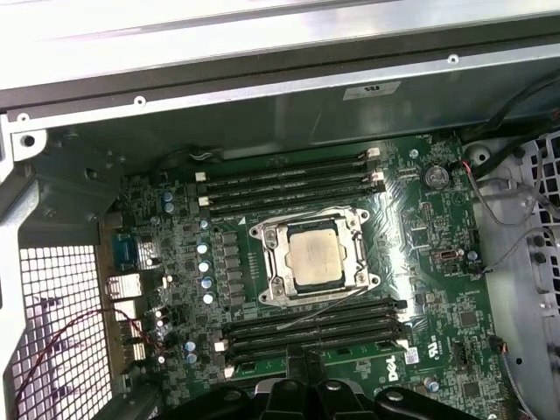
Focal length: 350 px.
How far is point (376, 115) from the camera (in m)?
0.234
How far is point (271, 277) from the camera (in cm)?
28.8
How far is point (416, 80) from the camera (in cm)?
15.5
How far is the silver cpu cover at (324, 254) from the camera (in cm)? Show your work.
True size: about 8.3 cm
Opposite edges: (266, 264), (364, 248)
Size in the image = sqrt((364 - 266)^2 + (264 - 248)^2) = 99 px
Distance from the camera = focal length * true size / size in the image = 350 * 8.3 / 99 = 29.3 cm
